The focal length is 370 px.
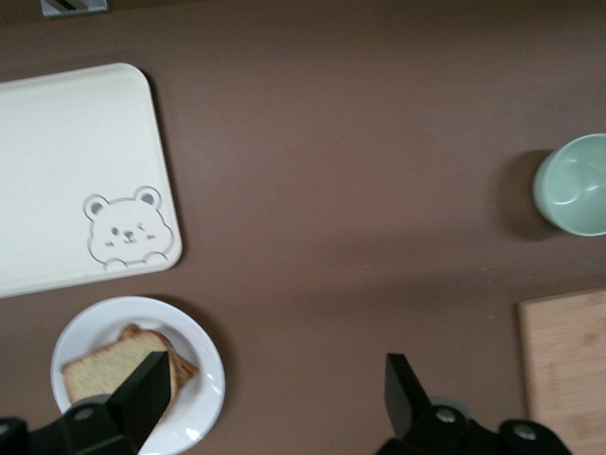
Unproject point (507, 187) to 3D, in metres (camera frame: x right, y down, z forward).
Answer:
(0.268, -0.055, 0.481)

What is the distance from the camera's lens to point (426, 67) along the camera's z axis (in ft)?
1.529

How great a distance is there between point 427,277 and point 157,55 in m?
0.456

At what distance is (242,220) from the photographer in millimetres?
486

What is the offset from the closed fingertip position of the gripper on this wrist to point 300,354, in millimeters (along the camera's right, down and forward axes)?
(4, 113, 341)

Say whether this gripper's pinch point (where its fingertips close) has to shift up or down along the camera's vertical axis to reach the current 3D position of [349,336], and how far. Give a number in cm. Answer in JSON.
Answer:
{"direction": "down", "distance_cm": 8.8}

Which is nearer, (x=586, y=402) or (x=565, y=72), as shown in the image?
(x=565, y=72)

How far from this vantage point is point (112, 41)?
0.463 meters

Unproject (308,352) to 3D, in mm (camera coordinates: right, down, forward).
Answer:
(4, 170, 505)

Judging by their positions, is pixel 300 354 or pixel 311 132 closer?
pixel 311 132

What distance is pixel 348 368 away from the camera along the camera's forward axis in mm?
507

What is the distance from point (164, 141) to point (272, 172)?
0.480ft

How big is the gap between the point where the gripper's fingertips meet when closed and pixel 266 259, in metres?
0.331

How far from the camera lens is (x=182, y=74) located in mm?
467

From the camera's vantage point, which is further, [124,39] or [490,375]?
[490,375]

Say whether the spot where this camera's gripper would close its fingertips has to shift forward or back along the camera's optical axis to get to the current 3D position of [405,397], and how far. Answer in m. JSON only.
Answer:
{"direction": "back", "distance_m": 0.046}

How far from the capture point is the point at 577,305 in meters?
0.482

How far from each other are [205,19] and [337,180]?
264 mm

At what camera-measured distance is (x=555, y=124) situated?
1.549 feet

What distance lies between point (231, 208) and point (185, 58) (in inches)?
7.86

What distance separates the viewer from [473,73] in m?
0.467

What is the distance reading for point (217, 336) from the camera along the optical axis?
1.651ft

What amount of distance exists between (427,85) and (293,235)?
260 mm

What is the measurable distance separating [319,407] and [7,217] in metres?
0.496

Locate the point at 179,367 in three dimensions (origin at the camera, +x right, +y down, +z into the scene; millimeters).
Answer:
(-163, 179, 472)
